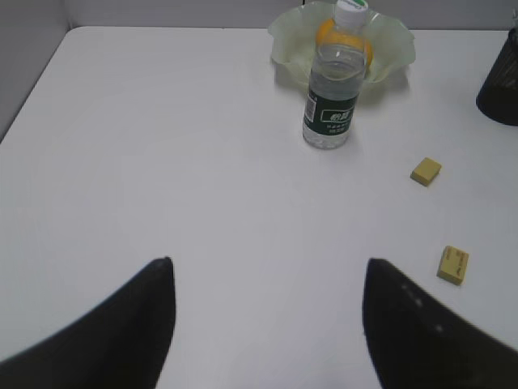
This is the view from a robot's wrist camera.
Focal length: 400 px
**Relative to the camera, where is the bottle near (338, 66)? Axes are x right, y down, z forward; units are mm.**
(84, -119, 420)

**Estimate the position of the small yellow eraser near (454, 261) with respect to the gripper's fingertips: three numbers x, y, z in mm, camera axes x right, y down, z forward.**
(185, 46, 265)

